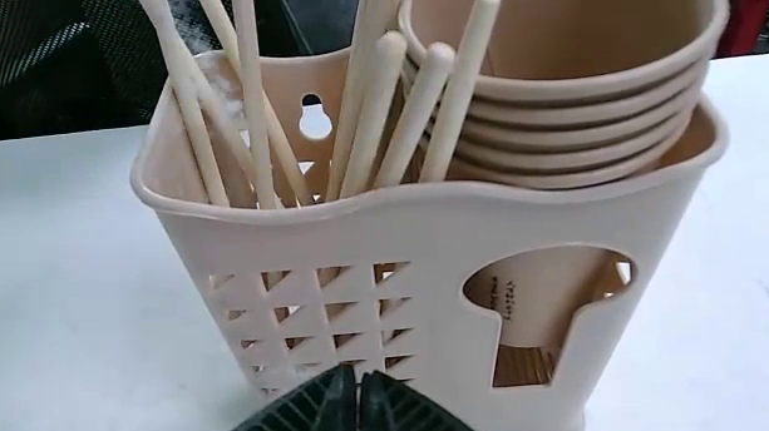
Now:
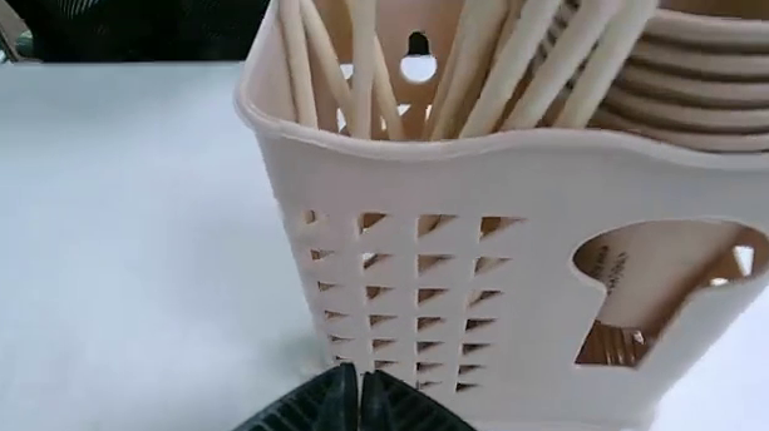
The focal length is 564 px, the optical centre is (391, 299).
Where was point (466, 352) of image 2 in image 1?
hidden
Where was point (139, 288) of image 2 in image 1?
[73, 354]
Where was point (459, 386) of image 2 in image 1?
hidden
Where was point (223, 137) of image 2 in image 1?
hidden
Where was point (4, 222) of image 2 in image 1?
out of view
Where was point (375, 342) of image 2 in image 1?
hidden
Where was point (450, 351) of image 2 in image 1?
hidden
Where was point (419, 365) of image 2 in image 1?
hidden
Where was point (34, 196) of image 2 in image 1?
out of view
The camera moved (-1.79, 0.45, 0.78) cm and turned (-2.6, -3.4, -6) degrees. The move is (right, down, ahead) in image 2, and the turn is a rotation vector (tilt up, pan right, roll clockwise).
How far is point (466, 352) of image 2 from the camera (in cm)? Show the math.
Same point in image 1: hidden, so can't triangulate
Depth ≈ 20.3 cm
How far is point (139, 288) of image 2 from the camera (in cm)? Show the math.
Same point in image 1: (73, 354)
Lens distortion: small
Without the rotation = (73, 354) rotated by (2.6, 3.4, 6) degrees = (114, 296)
Shift in x = 114 - 139 = -25 px
Pixels from centre = 114 - 391 = -277 px
Depth = (focal length × move right - pixels from centre × move ahead) / shift = (564 × (-1.79) - (-277) × 0.78) / (-25) = (-1009.56 - (-216.06)) / (-25) = -793.5 / (-25) = 31.7 cm
